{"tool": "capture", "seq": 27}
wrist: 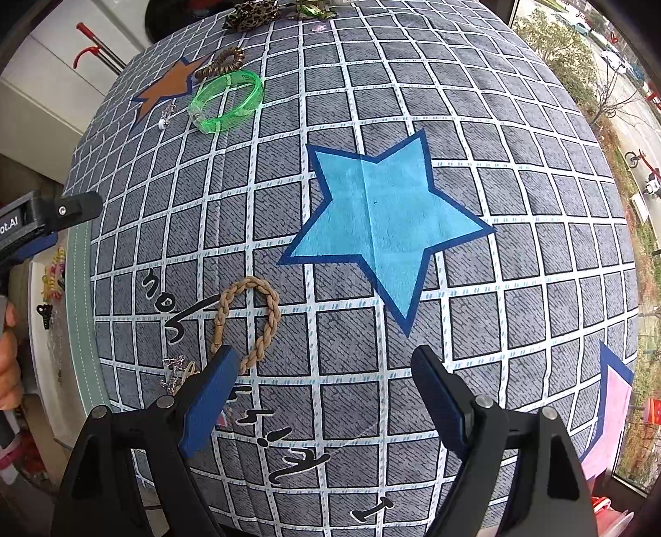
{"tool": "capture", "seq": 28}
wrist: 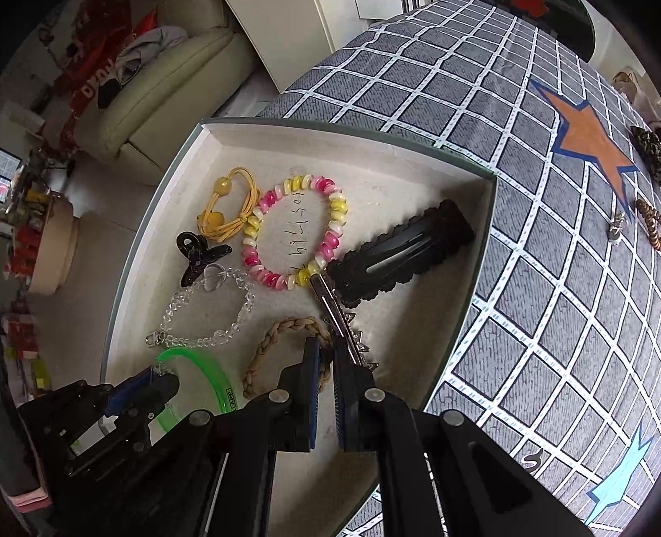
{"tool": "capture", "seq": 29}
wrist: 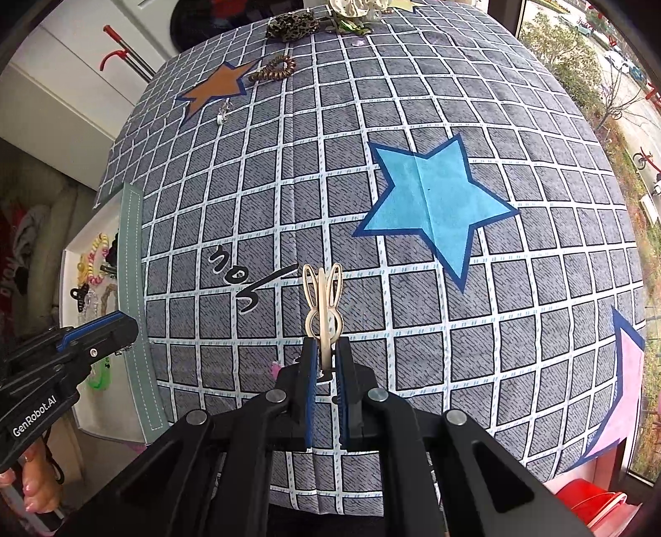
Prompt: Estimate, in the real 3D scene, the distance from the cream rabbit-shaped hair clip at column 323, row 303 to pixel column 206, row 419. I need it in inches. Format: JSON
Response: {"result_in": 3.1}

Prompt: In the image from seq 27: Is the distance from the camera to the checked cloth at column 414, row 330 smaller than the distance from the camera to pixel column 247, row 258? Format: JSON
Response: {"result": true}

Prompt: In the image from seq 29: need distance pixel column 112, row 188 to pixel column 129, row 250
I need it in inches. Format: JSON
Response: {"result_in": 7.7}

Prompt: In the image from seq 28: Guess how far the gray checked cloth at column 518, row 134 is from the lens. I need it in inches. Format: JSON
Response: {"result_in": 5.5}

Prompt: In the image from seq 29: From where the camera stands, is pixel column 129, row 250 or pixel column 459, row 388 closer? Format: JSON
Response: {"result": "pixel column 459, row 388"}

